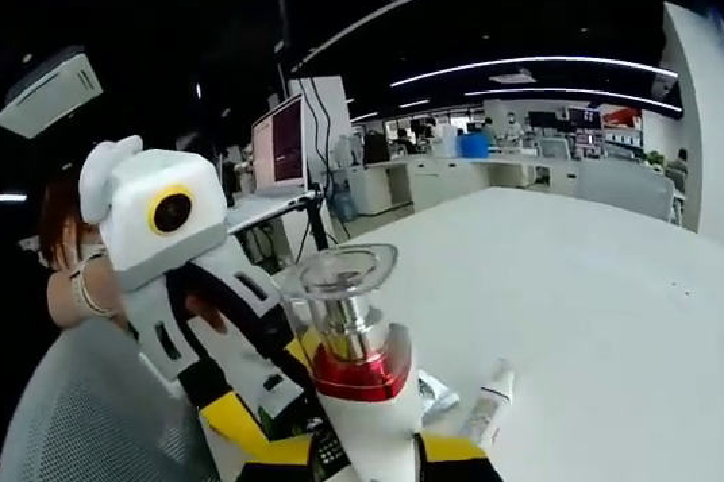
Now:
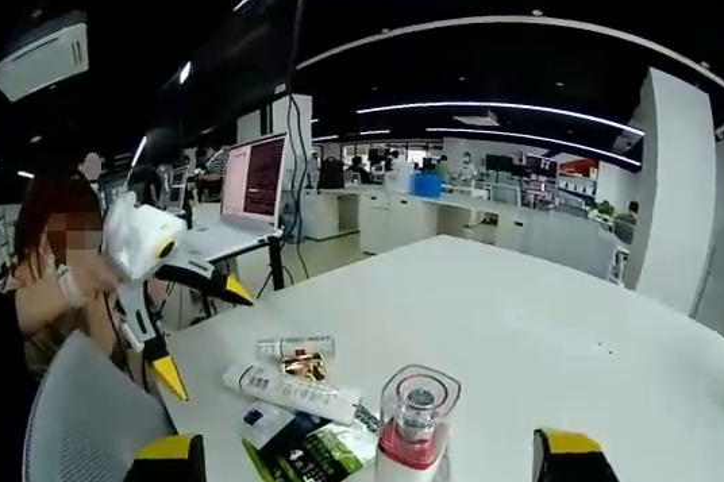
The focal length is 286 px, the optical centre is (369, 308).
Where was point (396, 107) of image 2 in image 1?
[428, 75]
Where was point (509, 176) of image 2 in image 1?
[556, 132]
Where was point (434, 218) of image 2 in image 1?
[486, 179]
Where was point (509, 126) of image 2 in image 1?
[545, 81]
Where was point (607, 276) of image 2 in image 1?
[665, 218]
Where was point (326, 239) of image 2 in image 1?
[380, 213]
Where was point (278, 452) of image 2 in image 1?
[294, 421]
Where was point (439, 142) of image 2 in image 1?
[480, 106]
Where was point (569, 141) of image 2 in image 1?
[607, 90]
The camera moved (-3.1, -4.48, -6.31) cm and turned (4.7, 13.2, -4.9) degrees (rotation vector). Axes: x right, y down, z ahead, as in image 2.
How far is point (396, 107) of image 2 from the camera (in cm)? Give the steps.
Same point in image 1: (428, 75)
Lens distortion: too large to triangulate
Estimated depth ≈ 415.4 cm
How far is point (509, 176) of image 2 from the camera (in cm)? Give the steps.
Same point in image 1: (556, 132)
Lens distortion: too large to triangulate
Estimated depth ≈ 423.1 cm
